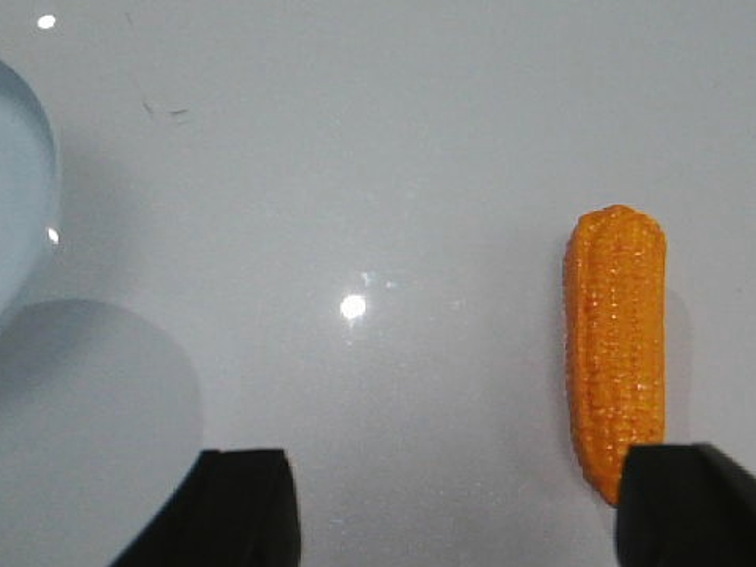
I need the width of the corn. Answer in a sentence.
The corn measures 0.040 m across.
How long is the corn, measured along its longest visible side? Answer in a sentence.
End to end, the corn spans about 0.133 m.
How far away does the corn sit from the point where this was shot? Answer in a sentence.
The distance between the lens and the corn is 0.342 m.
